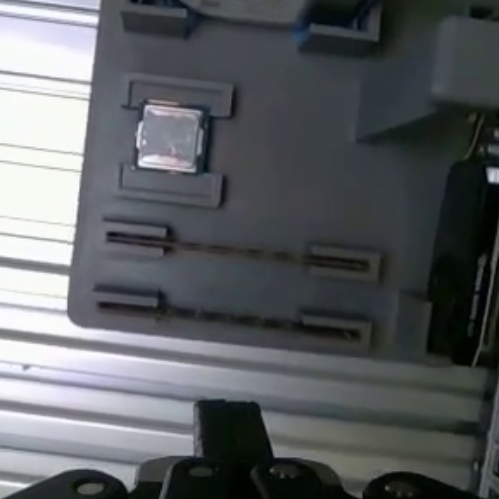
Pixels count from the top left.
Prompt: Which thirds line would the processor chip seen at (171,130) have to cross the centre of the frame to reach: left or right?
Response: Right

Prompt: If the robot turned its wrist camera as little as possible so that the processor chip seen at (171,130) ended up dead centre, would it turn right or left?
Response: Left

